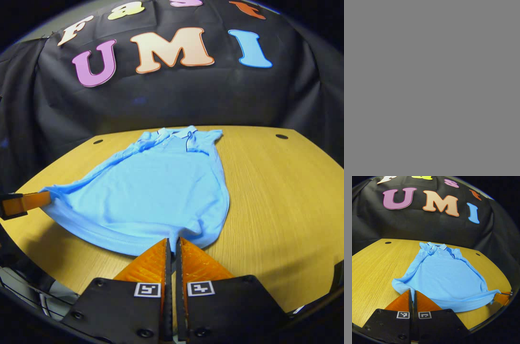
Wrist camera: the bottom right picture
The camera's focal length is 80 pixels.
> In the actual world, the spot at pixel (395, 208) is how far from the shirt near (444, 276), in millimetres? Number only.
652
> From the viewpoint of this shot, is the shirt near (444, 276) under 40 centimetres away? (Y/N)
Y.
